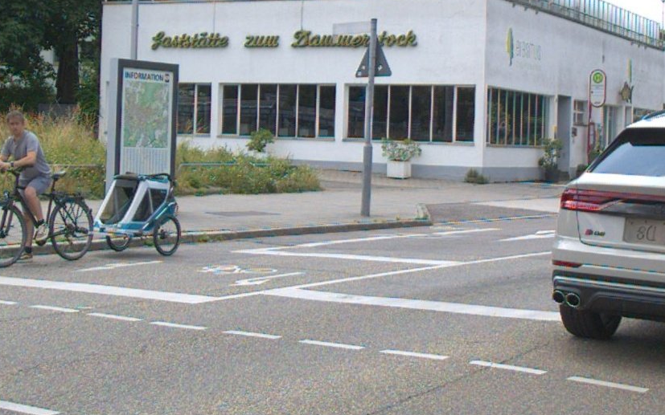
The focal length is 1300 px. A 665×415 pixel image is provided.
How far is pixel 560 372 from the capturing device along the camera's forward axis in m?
8.38

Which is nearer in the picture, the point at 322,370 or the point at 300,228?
the point at 322,370

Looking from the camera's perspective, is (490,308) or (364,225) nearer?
(490,308)

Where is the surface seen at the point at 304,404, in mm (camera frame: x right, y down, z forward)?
(-157, 1030, 7186)

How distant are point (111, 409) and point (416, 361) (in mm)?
2366

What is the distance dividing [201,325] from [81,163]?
51.4 ft

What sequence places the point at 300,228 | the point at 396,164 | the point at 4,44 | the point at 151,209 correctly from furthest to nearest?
the point at 4,44 → the point at 396,164 → the point at 300,228 → the point at 151,209

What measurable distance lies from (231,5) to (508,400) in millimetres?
32410

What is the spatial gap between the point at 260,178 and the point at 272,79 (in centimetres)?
1121

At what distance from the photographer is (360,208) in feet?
81.2

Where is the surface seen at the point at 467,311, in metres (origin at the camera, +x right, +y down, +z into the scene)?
(1.13, 0.83, 11.00)

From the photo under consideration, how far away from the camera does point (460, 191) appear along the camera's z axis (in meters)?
32.8

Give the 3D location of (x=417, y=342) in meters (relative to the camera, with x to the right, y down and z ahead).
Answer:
(0.61, 0.92, 9.40)

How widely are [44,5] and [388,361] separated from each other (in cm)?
3436

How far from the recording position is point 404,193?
101 feet

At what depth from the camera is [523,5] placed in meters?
38.0

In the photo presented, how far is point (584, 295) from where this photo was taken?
8.54 metres

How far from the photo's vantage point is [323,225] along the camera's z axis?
2091 centimetres

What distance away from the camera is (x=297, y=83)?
3809 centimetres

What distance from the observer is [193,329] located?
9837 millimetres

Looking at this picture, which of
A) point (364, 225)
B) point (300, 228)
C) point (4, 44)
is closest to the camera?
point (300, 228)

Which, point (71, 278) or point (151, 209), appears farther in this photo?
point (151, 209)

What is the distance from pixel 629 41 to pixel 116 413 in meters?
43.9
